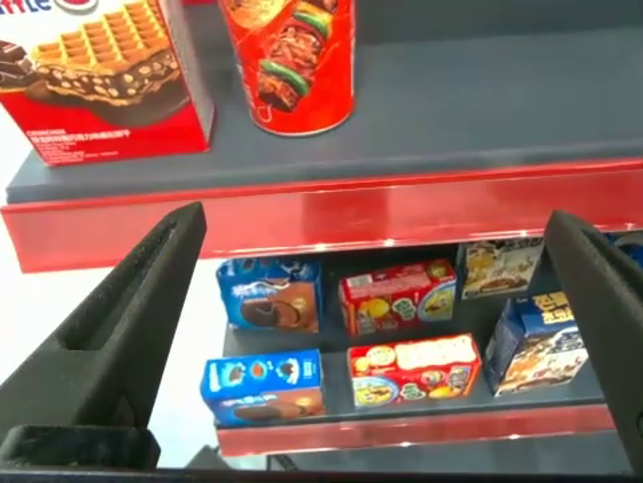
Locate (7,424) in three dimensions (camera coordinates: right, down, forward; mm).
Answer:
(-47, 27, 67)

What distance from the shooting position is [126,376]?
0.083 metres

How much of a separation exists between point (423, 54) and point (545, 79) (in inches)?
3.37

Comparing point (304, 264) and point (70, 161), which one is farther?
point (304, 264)

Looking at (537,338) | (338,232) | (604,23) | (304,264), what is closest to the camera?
(338,232)

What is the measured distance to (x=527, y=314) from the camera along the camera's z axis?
46.4 centimetres

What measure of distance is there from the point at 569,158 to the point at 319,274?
0.407 meters

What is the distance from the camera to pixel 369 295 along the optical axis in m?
0.591

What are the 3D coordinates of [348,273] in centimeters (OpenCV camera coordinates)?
(4.0, 4.5, 62.7)

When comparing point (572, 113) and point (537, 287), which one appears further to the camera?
point (537, 287)

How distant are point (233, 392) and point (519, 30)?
457mm

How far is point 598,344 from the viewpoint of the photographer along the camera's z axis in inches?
3.86

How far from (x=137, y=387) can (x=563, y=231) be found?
11.0 centimetres

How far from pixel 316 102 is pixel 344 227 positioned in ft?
0.240

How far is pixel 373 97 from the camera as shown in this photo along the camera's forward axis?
0.287 meters

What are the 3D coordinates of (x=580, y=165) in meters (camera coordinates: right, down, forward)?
(0.141, -0.041, 0.232)

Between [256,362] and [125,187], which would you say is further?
[256,362]

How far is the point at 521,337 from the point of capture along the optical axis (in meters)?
0.461

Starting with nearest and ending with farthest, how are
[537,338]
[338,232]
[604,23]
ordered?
[338,232] < [604,23] < [537,338]

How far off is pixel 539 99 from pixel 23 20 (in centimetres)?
27.9

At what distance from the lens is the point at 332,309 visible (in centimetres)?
67.1

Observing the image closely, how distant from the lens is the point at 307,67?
236mm

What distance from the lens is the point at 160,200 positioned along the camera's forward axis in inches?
9.68
